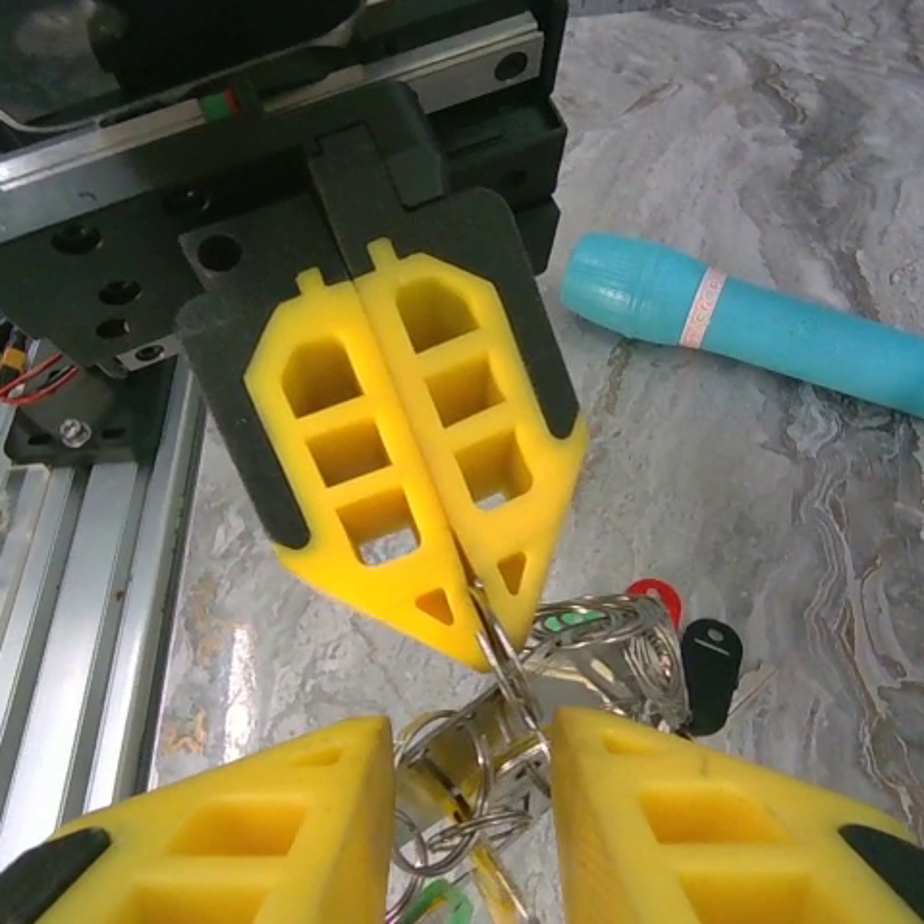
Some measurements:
**gap between jaw tips and the smooth teal tube?
(A) 11.1 inches
(B) 16.9 inches**
A

